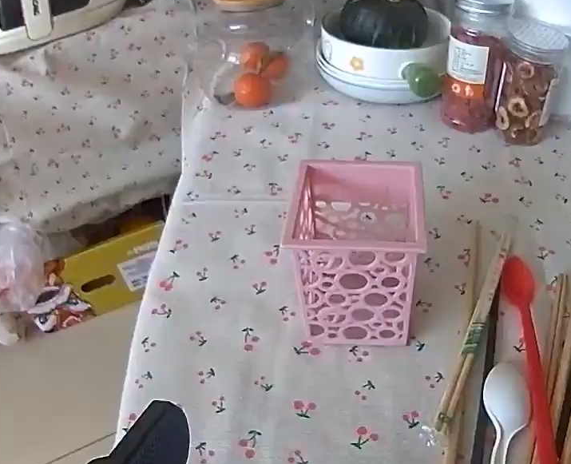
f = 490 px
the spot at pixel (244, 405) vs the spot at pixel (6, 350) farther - the spot at pixel (6, 350)
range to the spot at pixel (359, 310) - 29 cm
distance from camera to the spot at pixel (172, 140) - 71 cm
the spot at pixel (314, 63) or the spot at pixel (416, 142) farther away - the spot at pixel (314, 63)
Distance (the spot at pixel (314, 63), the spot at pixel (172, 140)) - 25 cm
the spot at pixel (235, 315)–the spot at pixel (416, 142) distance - 26 cm
